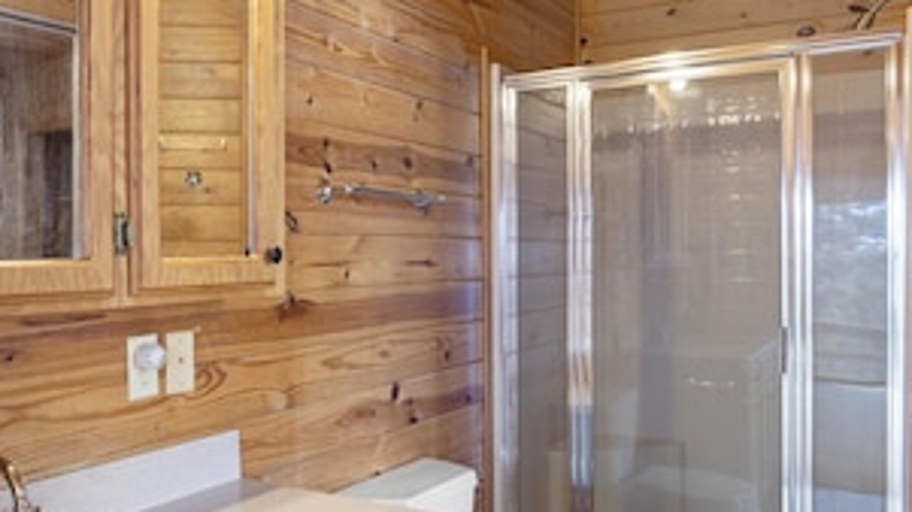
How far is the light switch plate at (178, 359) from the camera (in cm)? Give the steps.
Endpoints: (180, 330), (180, 395)
Actual size ≈ 11.9 cm
Apparent size = 395 - 330 = 65 px
Focal length ≈ 900 px
Distance from the camera = focal length · actual size / apparent size = 900 · 11.9 / 65 = 164.8 cm
